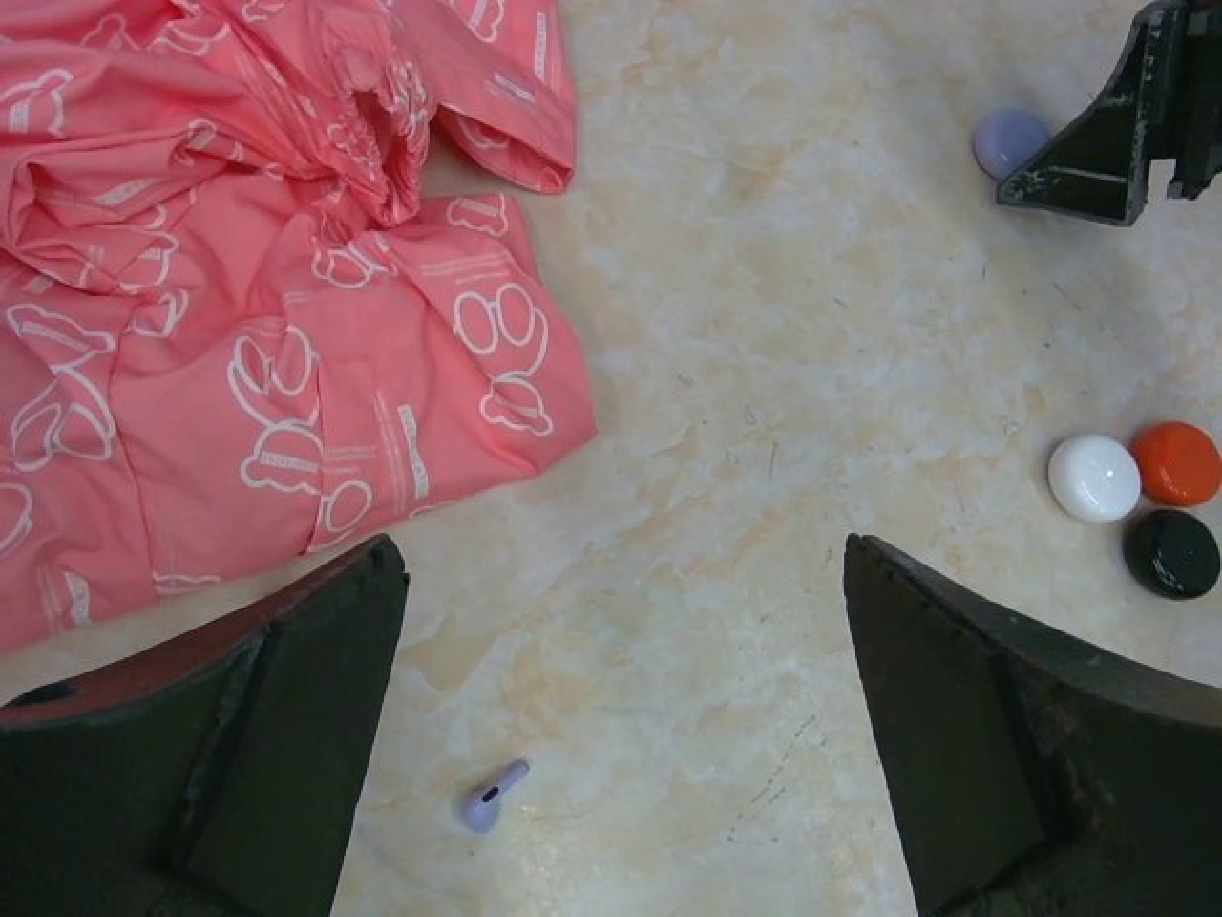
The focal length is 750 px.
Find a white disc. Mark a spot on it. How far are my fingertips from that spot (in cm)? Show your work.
Where the fingertips would meet: at (625, 555), depth: about 14.9 cm
White disc: at (1091, 476), depth: about 39.4 cm
Forward = object depth - fingertip depth = 39.4 - 14.9 = 24.5 cm
Right of the fingertips: about 25.0 cm
Down from the fingertips: about -1.0 cm
Distance = sqrt(forward^2 + right^2 + down^2) = sqrt(24.5^2 + 25.0^2 + (-1.0)^2) = 35.0 cm
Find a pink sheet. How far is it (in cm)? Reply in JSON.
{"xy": [230, 344], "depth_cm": 26.0}
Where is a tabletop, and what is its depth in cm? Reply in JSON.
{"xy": [764, 383], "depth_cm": 39.5}
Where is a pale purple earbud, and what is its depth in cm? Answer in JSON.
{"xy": [491, 793], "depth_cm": 30.6}
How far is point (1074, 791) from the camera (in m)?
0.073
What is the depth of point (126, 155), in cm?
26.0
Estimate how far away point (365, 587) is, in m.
0.127
